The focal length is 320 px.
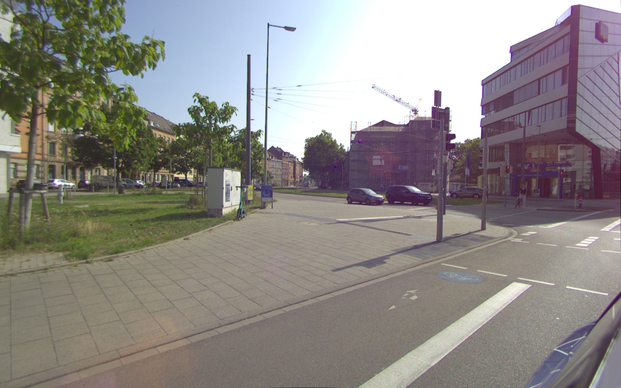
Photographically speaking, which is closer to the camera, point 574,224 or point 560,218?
point 574,224

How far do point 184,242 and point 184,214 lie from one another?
539 centimetres

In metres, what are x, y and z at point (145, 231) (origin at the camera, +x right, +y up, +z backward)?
(-4.24, -1.05, -8.46)

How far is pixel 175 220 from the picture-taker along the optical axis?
10558 mm

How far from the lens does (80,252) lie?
5.60 meters

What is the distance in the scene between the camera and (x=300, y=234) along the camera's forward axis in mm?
9110

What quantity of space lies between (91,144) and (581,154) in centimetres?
6720

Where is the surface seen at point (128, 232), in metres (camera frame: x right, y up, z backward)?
(-4.46, -1.02, -8.07)

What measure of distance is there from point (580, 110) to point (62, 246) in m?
47.8

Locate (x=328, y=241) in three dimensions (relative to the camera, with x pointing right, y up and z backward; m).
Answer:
(0.57, -1.27, -8.28)

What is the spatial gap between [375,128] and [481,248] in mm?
64566

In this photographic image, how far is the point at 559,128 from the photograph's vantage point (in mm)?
39833

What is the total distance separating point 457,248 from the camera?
826 centimetres

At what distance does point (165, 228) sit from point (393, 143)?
65.8 metres

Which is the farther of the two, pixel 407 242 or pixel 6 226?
pixel 407 242

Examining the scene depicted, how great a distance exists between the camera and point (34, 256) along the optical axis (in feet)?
18.1

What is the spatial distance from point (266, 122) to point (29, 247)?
43.5 feet

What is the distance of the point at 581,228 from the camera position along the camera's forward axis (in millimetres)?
12612

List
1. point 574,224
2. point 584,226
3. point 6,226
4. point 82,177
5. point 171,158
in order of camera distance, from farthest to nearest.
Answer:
point 82,177 → point 171,158 → point 574,224 → point 584,226 → point 6,226

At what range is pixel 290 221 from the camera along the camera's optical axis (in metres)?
11.8

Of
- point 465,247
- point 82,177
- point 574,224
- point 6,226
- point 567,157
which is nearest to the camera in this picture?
point 6,226

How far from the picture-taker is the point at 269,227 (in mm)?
10143

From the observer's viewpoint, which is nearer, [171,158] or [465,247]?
[465,247]
